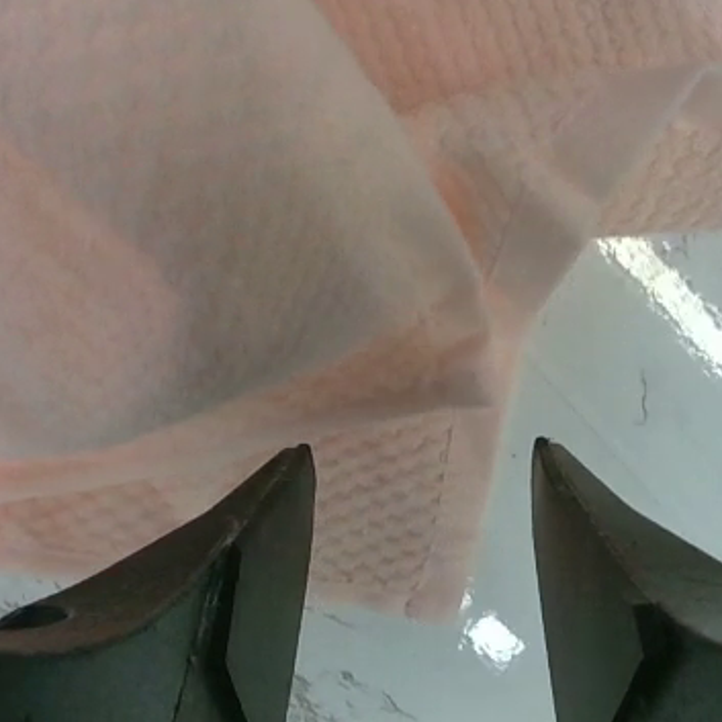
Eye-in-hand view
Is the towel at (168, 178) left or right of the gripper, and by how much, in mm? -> Left 50 mm.
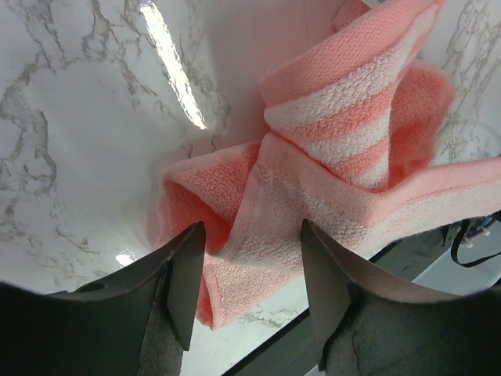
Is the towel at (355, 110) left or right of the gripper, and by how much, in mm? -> Right 43 mm.
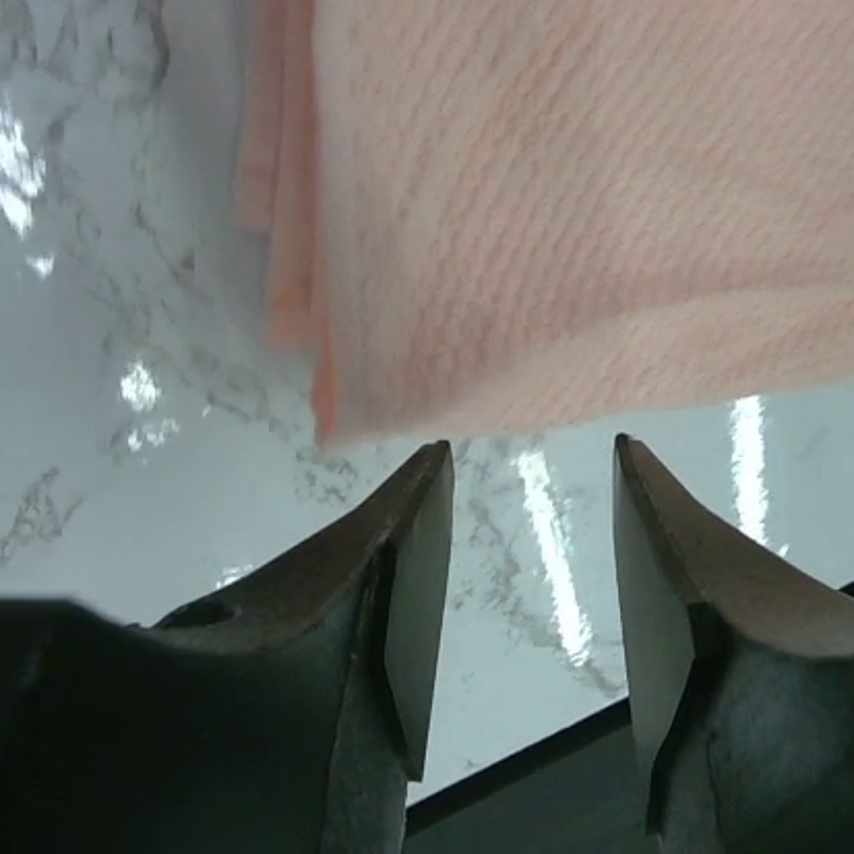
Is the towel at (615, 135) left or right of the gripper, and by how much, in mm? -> Right 18 mm.
